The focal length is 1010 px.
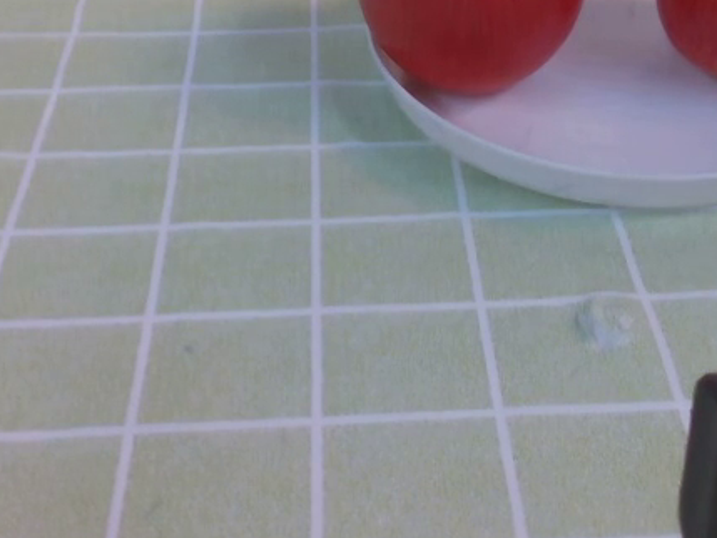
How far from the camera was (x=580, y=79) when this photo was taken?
373 millimetres

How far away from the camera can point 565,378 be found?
27.3 centimetres

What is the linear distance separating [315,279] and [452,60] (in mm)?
91

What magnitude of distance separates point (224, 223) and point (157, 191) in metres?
0.029

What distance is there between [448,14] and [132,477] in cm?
17.2

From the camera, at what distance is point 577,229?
1.039 ft

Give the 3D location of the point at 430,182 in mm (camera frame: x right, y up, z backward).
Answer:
(24, 29, -335)

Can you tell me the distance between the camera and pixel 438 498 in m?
0.247

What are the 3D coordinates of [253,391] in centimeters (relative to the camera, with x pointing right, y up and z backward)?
(-2.8, -3.3, -27.4)

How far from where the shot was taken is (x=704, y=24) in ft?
1.125

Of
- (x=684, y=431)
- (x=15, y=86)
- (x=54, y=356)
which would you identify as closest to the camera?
(x=684, y=431)

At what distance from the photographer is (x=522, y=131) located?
352 millimetres

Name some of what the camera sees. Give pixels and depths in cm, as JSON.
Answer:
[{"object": "white plate", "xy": [642, 139], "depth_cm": 34.6}]

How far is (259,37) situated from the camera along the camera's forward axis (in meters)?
0.404

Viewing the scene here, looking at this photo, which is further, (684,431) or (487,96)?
(487,96)

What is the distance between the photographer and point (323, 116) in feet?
1.198

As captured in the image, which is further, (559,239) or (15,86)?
(15,86)

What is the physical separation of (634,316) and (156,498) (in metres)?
0.140
